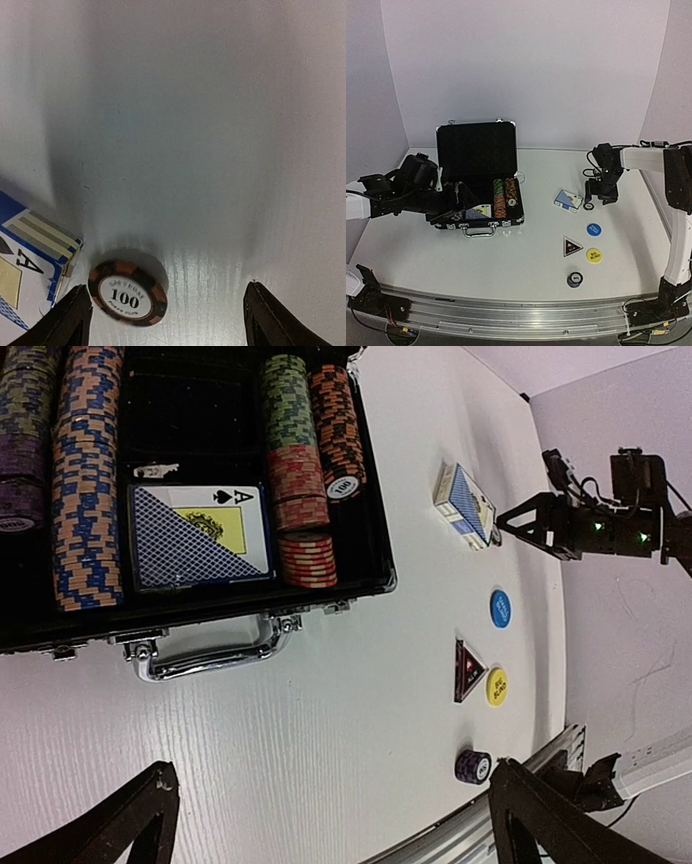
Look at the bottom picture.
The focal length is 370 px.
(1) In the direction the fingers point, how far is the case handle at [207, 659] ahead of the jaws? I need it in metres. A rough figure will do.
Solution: About 0.13 m
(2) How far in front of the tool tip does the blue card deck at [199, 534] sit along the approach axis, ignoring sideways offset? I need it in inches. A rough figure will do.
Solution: About 6 in
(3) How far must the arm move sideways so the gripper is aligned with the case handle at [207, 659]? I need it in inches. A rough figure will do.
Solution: Left by 3 in
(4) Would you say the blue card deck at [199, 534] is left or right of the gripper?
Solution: Left
